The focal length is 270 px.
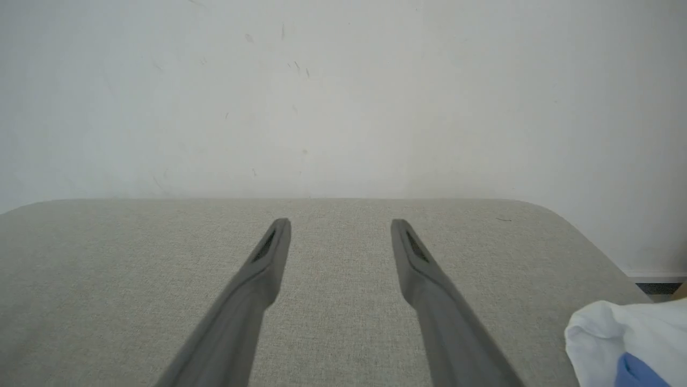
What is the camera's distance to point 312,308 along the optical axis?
0.249 metres

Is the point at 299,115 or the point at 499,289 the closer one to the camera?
the point at 499,289

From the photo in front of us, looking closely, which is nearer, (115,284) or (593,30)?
(115,284)

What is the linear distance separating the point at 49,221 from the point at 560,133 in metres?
0.948

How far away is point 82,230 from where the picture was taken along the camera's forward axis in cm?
39.3

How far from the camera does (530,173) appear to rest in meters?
0.545

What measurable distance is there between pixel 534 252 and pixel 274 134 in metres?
0.491

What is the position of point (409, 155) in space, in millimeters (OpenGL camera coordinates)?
(141, 78, -554)

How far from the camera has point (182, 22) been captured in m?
0.473

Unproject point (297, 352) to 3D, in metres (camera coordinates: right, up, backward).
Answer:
(-0.036, -0.130, -0.214)

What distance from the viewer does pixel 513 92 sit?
47.6 centimetres

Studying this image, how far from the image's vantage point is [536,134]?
507 mm

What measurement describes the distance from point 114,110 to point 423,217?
27.15 inches

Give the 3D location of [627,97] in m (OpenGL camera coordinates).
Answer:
(0.527, 0.177, -0.457)

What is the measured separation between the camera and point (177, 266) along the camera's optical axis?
0.993ft

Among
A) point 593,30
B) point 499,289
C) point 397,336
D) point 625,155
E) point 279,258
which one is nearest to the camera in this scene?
point 279,258

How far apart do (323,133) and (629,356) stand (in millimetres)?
507

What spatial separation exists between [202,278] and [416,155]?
0.440 m

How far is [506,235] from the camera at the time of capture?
352 millimetres

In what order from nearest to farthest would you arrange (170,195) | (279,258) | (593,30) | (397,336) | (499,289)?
(279,258), (397,336), (499,289), (593,30), (170,195)

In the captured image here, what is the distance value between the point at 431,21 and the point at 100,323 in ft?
1.948

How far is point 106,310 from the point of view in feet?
0.826
